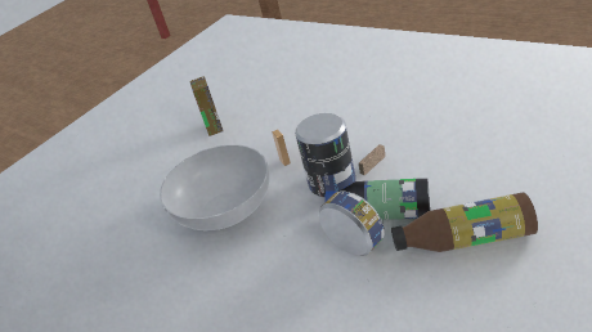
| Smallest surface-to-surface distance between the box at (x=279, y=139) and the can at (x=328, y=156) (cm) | 5.6 |
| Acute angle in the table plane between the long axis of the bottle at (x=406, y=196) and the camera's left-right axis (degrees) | 9 |
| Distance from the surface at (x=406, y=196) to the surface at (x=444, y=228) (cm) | 7.4 |
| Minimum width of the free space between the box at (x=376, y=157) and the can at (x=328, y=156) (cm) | 0.8 |
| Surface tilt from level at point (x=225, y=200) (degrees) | 1 |
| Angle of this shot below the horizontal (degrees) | 37 |
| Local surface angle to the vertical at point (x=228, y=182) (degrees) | 57 |
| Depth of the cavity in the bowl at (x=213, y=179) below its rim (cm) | 6.1 |
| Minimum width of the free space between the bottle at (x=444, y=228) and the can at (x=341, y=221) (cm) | 0.9 |
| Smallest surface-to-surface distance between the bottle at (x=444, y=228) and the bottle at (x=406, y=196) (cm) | 0.8 |
